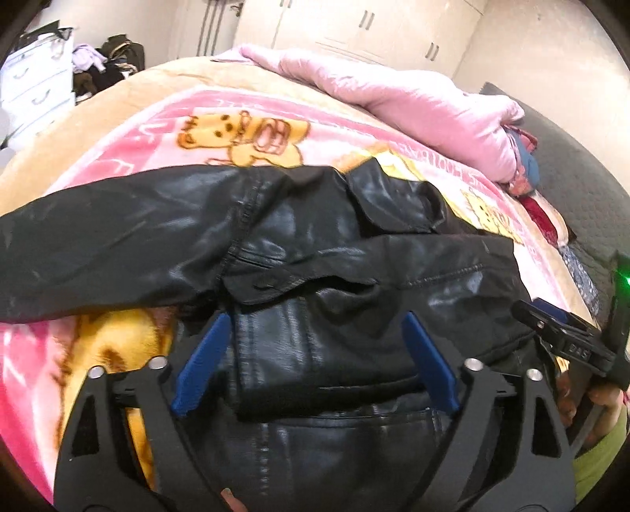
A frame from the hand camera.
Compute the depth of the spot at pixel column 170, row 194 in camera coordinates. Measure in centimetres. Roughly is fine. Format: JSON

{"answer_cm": 19}

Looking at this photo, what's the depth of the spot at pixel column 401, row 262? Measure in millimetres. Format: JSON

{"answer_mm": 211}

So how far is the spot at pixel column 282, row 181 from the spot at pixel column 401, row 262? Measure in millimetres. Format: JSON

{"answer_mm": 138}

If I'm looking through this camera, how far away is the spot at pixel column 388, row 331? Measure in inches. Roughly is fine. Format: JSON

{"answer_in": 6}

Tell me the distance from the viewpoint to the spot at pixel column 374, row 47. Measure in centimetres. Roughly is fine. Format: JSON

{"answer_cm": 178}

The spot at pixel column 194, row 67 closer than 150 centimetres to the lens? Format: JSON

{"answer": true}

